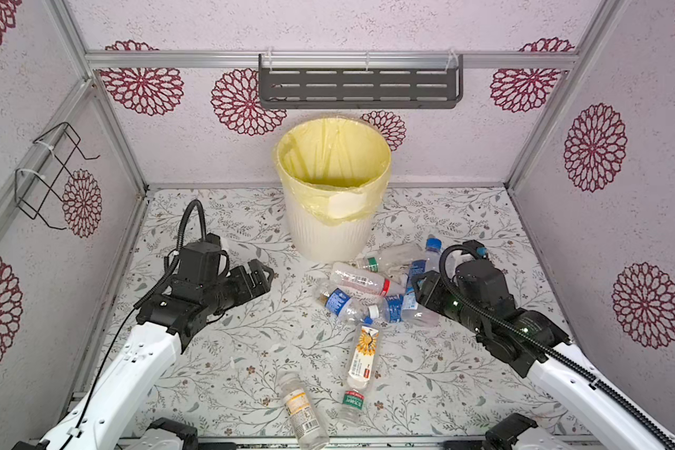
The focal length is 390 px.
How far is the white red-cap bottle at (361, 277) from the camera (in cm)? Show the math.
Actual size ~ 15.4 cm
Endpoints: (331, 269), (391, 285)
Size in pixels = sqrt((391 - 331)**2 + (285 - 269)**2) = 62 px
Distance = focal length * actual size / size in pixels = 390 * 15.4 / 62 = 96.9 cm
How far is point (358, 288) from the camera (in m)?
0.966
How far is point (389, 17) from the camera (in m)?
0.888
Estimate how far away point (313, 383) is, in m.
0.854
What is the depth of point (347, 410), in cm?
78.4
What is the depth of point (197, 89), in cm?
102.3
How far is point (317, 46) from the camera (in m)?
0.941
